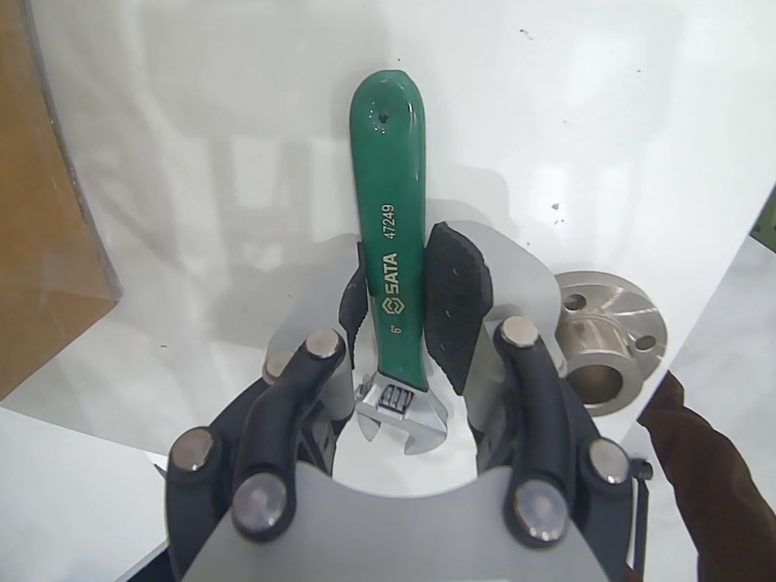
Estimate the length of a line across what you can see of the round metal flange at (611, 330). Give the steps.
Actual size ≈ 4.4 cm
Endpoints: (611, 275), (612, 412)
Size in the image = √((612 − 611)² + (412 − 275)²) = 137 px
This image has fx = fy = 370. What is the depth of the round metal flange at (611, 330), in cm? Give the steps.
Distance from the camera = focal length × actual size ÷ size in the image = 370 × 4.4 ÷ 137 = 11.9 cm
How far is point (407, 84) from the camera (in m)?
0.096
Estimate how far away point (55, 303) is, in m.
0.129
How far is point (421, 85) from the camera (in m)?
0.101
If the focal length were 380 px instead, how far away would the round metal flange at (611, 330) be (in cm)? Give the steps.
Distance from the camera = focal length × actual size ÷ size in the image = 380 × 4.4 ÷ 137 = 12.2 cm
